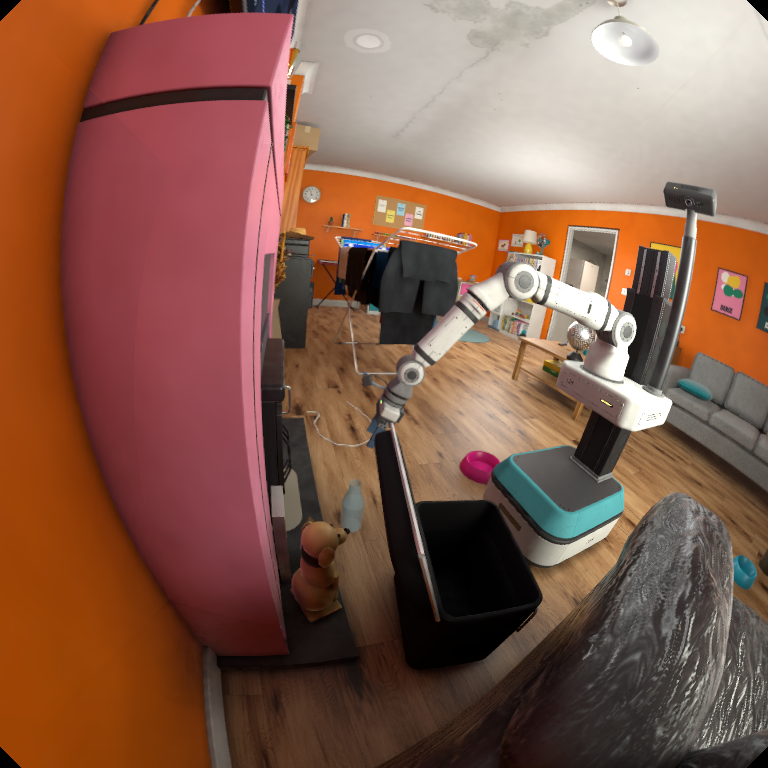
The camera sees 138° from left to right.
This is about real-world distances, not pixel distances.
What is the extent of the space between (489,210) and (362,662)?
6657 millimetres

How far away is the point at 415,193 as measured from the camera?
16.027 feet

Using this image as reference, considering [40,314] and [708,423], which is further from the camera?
[708,423]

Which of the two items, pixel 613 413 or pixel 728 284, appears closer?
pixel 613 413

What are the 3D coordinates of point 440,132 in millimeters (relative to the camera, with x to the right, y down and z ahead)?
(586, -2610, 2548)

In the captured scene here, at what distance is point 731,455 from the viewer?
1394 mm

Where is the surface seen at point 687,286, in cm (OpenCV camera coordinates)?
(92.7, -29.8, 62.3)

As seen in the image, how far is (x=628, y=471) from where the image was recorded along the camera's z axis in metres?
1.545

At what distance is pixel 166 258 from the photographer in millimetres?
217

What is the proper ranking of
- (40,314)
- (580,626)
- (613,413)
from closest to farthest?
(40,314), (580,626), (613,413)

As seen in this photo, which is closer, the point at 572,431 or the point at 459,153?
the point at 572,431

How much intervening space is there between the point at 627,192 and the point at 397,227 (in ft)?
12.153

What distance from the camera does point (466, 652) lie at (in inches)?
21.68

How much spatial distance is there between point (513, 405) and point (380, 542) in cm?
168.2

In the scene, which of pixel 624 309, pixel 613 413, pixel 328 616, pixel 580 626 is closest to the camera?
pixel 580 626

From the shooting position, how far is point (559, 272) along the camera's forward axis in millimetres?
4246

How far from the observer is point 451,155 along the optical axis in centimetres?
317.9

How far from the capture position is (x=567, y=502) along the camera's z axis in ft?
2.903

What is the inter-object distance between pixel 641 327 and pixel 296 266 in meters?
2.536

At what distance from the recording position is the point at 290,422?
1589mm

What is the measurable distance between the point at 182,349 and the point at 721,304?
413.8cm

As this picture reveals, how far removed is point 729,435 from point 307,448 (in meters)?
3.092

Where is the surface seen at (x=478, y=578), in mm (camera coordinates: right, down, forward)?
(269, 553, 761)
